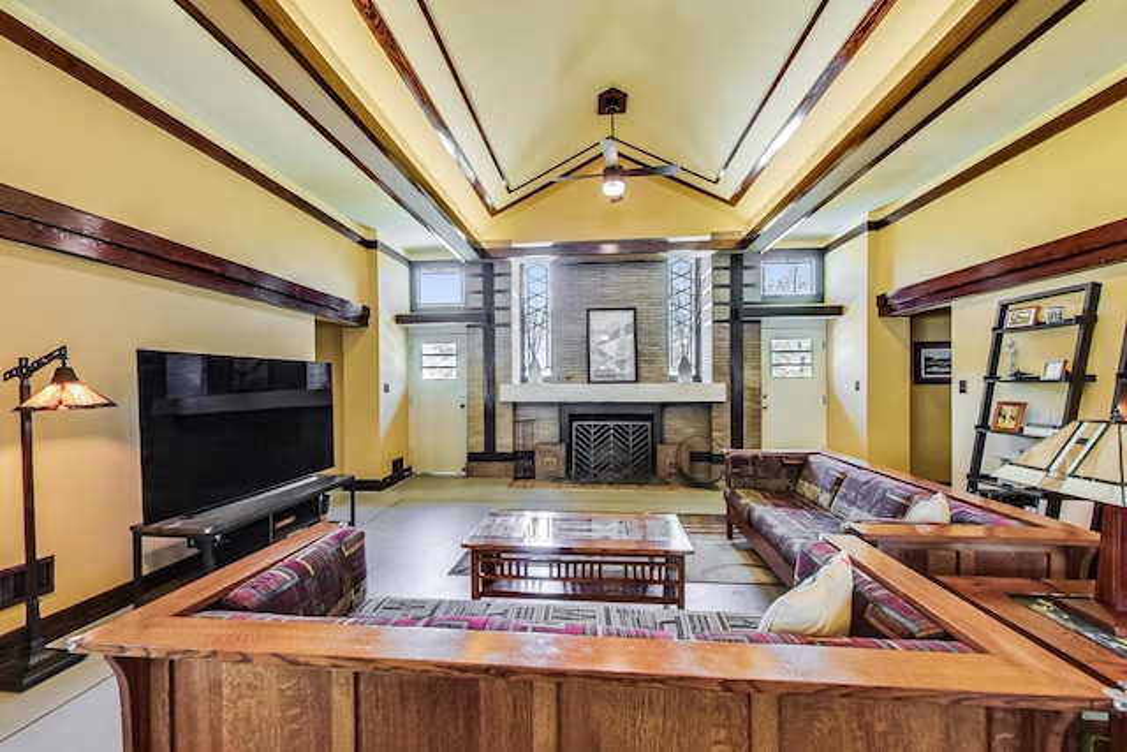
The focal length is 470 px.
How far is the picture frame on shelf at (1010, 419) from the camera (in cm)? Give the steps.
Edges: (991, 417), (1024, 416)
Physical size ≈ 24.4 cm
Size in the image = sqrt((1024 - 991)^2 + (417 - 416)^2) = 33 px
Depth = focal length * physical size / size in the image = 470 * 24.4 / 33 = 347.5 cm
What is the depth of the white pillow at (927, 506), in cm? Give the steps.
Edges: (905, 516), (950, 516)
Physical size ≈ 21.4 cm
Size in the image = 950 - 905 = 45 px
Depth = focal length * physical size / size in the image = 470 * 21.4 / 45 = 223.5 cm
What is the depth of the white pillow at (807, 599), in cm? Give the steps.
Edges: (760, 619), (852, 619)
Physical size ≈ 25.4 cm
Size in the image = 852 - 760 = 92 px
Depth = focal length * physical size / size in the image = 470 * 25.4 / 92 = 129.8 cm
